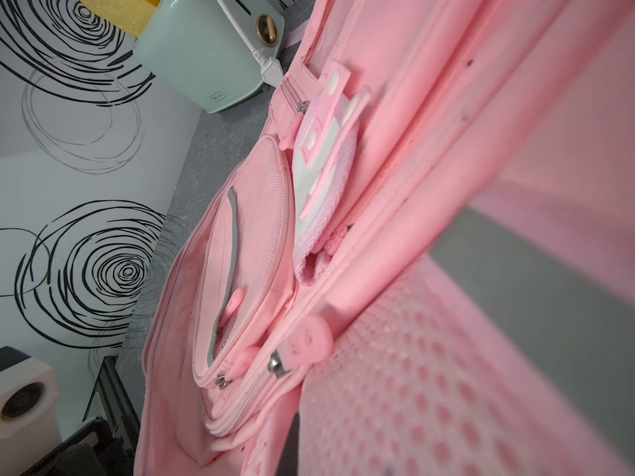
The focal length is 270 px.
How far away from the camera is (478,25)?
0.265 feet

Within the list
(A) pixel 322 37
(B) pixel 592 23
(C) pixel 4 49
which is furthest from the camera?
(C) pixel 4 49

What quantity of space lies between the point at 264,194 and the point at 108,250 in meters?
0.493

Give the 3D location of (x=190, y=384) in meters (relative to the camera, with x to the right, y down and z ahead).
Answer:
(-0.095, 0.102, 0.197)

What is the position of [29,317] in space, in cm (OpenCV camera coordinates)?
(-49.4, 12.7, 45.6)

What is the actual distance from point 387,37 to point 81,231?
0.615 meters

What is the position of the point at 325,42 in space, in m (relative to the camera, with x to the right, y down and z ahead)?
(0.006, -0.141, 0.208)

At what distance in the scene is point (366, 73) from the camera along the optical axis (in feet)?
0.391

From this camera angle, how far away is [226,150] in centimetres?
44.8

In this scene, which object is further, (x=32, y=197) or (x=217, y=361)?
(x=32, y=197)

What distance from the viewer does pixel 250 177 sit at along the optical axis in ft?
0.813

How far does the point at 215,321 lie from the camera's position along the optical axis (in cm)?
21.1

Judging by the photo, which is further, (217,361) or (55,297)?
(55,297)

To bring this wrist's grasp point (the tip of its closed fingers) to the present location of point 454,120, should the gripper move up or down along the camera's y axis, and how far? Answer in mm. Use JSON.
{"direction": "up", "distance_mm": 80}

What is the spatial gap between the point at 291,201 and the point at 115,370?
53.9cm

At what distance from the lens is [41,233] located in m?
0.463

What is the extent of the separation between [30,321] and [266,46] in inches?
22.51

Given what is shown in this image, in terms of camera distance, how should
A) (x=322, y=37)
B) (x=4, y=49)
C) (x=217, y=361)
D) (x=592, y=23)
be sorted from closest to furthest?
(x=592, y=23), (x=217, y=361), (x=322, y=37), (x=4, y=49)

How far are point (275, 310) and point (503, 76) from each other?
144 mm

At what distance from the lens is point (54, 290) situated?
47.8 cm

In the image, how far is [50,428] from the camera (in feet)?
0.573

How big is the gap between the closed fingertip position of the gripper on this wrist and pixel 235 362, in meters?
0.096

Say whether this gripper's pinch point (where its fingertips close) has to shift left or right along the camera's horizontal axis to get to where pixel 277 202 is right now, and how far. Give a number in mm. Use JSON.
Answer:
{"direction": "left", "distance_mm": 29}

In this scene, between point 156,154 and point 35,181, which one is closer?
point 35,181

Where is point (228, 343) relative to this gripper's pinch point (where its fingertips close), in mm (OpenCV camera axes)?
(-60, 14, 82)

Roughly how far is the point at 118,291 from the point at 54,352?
0.428 ft

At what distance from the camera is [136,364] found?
0.442 meters
